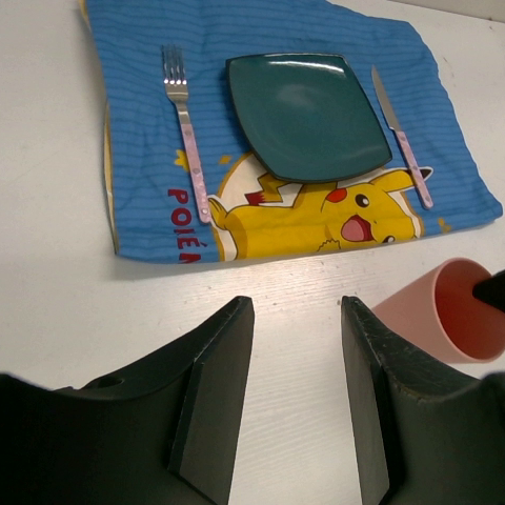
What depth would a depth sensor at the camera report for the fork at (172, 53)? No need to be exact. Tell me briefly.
18 inches.
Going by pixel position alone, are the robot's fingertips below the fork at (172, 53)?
Yes.
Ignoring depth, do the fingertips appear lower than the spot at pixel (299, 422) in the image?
No.
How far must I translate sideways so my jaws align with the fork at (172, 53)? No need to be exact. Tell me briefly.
6 inches left, approximately.
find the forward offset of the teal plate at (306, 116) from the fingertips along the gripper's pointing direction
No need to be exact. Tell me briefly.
About 14 inches.
